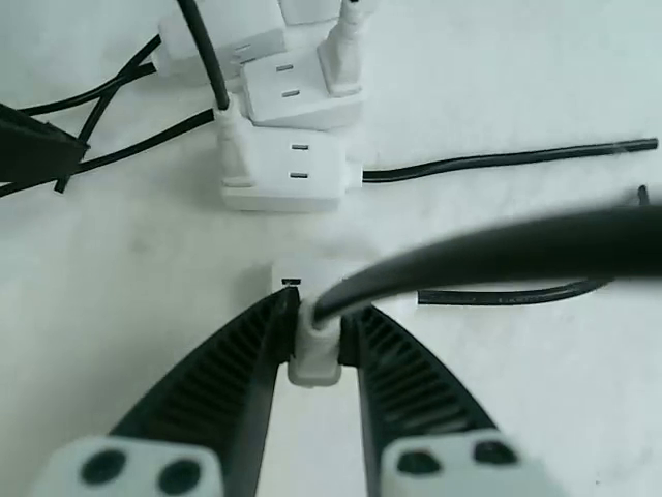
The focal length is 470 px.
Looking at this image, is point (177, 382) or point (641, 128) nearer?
point (177, 382)

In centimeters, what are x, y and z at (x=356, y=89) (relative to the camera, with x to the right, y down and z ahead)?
(1.2, -6.1, 18.9)

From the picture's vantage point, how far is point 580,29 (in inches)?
8.56

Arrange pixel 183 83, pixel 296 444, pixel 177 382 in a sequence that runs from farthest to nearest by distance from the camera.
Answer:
pixel 183 83, pixel 296 444, pixel 177 382

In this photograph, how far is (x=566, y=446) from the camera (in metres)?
0.176

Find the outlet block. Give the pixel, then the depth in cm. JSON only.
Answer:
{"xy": [264, 171], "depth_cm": 19.1}

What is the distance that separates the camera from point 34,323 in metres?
0.184

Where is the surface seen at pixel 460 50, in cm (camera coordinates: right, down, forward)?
(6.1, -8.7, 21.4)

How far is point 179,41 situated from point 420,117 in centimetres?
10.5

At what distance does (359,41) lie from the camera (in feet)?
0.550

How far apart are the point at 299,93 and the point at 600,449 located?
0.590ft

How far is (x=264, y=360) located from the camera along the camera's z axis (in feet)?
0.349

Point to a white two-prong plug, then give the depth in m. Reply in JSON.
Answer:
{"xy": [311, 357], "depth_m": 0.122}

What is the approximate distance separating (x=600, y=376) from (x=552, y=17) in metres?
0.160

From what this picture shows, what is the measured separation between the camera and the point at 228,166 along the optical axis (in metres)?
0.188

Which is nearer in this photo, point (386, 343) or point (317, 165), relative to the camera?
point (386, 343)

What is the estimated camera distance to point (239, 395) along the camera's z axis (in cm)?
9.3

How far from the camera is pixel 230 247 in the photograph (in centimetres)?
19.3

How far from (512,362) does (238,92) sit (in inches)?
6.10
